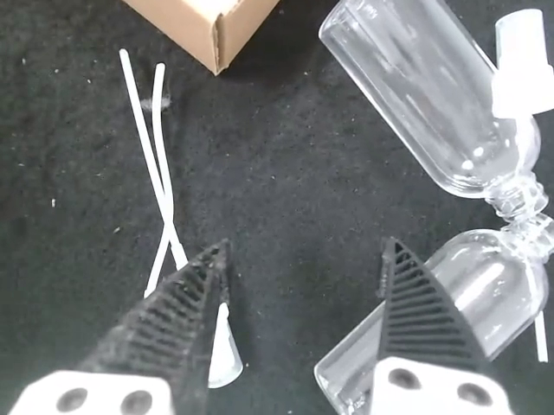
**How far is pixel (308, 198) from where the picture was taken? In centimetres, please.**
About 17.6 centimetres from the camera.

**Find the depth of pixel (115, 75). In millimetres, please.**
Roughly 169 millimetres from the viewpoint.

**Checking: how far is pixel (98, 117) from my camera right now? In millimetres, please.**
Estimated at 168 millimetres.

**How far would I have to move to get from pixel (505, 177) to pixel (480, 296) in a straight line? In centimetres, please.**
Around 4.7 centimetres.

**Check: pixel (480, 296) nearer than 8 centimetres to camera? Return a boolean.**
false

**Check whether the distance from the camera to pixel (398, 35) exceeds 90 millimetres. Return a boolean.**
true

